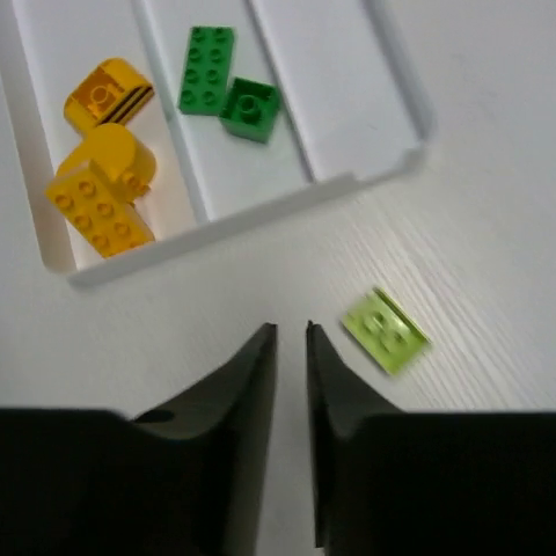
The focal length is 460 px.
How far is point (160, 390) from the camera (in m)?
0.307
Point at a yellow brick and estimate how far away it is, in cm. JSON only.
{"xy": [110, 225], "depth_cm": 28.8}
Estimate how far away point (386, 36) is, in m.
0.319
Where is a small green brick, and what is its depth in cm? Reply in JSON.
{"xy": [209, 57], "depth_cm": 31.9}
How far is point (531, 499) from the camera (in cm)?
3.0
